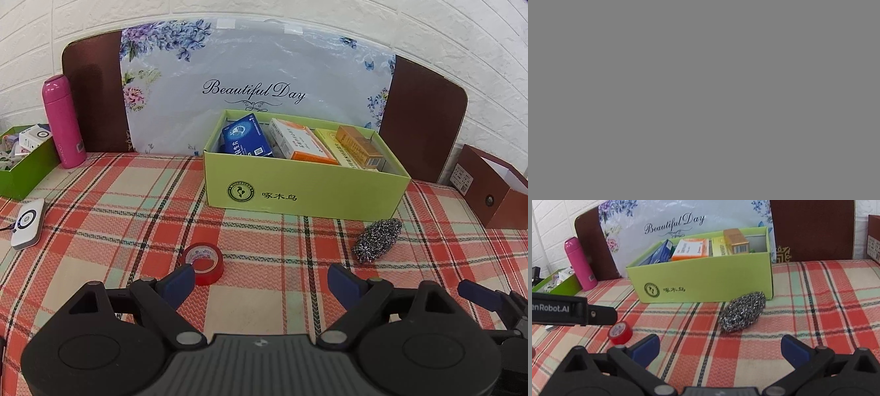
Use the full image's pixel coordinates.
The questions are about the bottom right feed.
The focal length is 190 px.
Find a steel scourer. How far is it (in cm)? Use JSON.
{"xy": [743, 310], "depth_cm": 26.2}
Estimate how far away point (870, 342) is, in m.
0.193
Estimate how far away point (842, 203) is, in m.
0.334
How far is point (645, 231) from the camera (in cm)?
46.9
